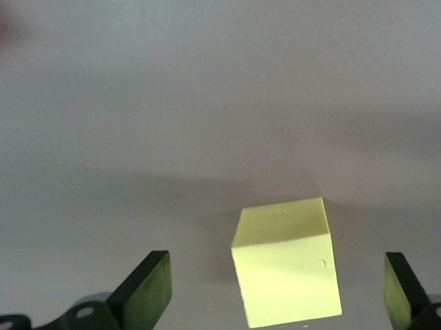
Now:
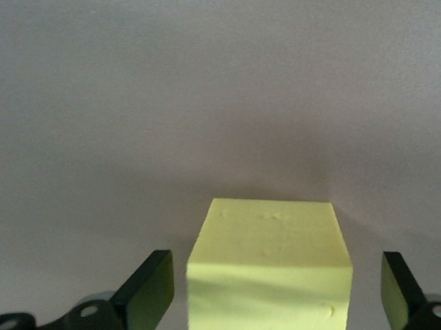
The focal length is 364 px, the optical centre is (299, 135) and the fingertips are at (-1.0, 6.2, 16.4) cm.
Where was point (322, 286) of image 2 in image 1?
[314, 248]
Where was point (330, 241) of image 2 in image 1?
[319, 221]
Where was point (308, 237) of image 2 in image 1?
[305, 222]
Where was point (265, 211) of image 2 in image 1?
[277, 211]
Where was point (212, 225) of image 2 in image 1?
[244, 225]
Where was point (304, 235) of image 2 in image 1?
[303, 220]
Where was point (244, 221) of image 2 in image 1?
[264, 219]
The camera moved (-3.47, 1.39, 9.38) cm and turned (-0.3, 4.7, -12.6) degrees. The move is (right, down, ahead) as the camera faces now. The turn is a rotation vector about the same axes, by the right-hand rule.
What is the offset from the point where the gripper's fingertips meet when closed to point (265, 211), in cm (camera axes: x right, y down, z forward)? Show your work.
In image 1: (277, 211)
Lens distortion: small
Corrected for the turn = (277, 211) rotated by (0.3, -4.7, 12.6) degrees = (231, 200)
Parallax in x = 231 - 265 = -34 px
Pixels from centre = 231 - 299 = -68 px
Depth = (focal length * move right - pixels from centre * move ahead) / parallax = (364 * (-3.47) - (-68) * 9.38) / (-34) = (-1263.08 - (-637.84)) / (-34) = -625.24 / (-34) = 18.4 cm
Right of the camera = (x - centre x) * depth / focal length = (265 - 299) * 18.4 / 364 = -1.7 cm
Down from the camera = (y - centre y) * depth / focal length = (211 - 135) * 18.4 / 364 = 3.8 cm
Offset = (right, down, depth) - fingertips = (-1.7, 3.8, 18.4) - (-1.0, 6.2, 16.4) = (-0.7, -2.4, 2.0) cm
Between the fingers? no
